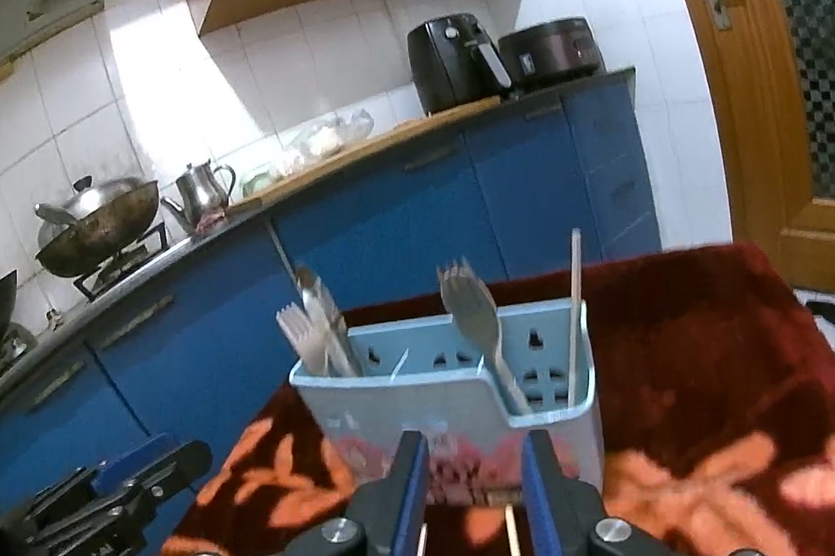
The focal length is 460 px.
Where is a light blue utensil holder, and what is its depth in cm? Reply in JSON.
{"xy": [426, 381], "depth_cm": 24.4}
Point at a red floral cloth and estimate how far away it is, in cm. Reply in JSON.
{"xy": [739, 437], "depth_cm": 27.0}
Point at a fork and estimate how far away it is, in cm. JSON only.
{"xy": [468, 299], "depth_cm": 27.5}
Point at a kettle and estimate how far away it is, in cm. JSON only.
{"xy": [201, 191], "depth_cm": 95.6}
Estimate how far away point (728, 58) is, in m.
1.02
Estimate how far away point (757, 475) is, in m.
0.23
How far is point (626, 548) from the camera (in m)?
0.07
